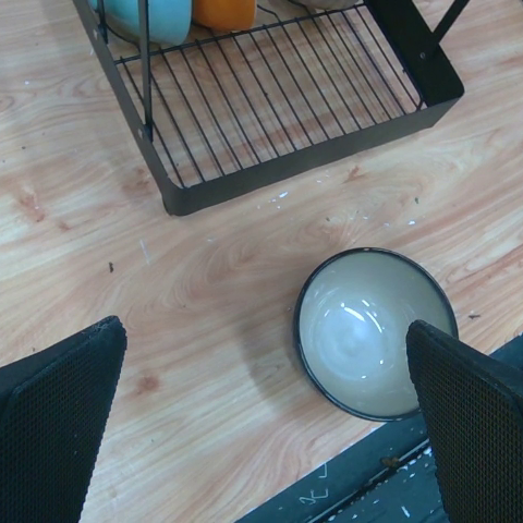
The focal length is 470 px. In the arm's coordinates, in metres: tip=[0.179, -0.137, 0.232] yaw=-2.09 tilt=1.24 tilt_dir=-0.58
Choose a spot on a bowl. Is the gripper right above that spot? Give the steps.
Bowl: at (368, 293)
Spot straight below the gripper: (206, 393)
Gap right in the image ≈ 0.122 m
Gap up in the image ≈ 0.081 m
Image right, in the arm's axes = (cos(yaw), sin(yaw)) = (cos(-2.09), sin(-2.09)) = (-0.496, -0.868)
Image up, in the arm's axes = (-sin(yaw), cos(yaw)) = (0.868, -0.496)
Move = gap right × image right + gap up × image up = 0.122 × (-0.496, -0.868) + 0.081 × (0.868, -0.496) = (0.010, -0.146) m
Goal = tip + move = (0.179, -0.137) + (0.010, -0.146) = (0.189, -0.283) m
Length of the move = √(0.010² + (-0.146)²) = 0.146 m
Lined up (within 0.02 m)? 0.146 ≥ 0.02, so no
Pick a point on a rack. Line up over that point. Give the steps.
Rack: at (259, 102)
Spot straight below the gripper: (206, 393)
Gap right in the image ≈ 0.032 m
Gap up in the image ≈ 0.271 m
Image right, in the arm's axes = (cos(yaw), sin(yaw)) = (cos(-2.09), sin(-2.09)) = (-0.496, -0.868)
Image up, in the arm's axes = (-sin(yaw), cos(yaw)) = (0.868, -0.496)
Move = gap right × image right + gap up × image up = 0.032 × (-0.496, -0.868) + 0.271 × (0.868, -0.496) = (0.219, -0.162) m
Goal = tip + move = (0.179, -0.137) + (0.219, -0.162) = (0.398, -0.299) m
Length of the move = √(0.219² + (-0.162)²) = 0.272 m
Lined up before moving (within 0.02 m)? 0.272 ≥ 0.02, so no
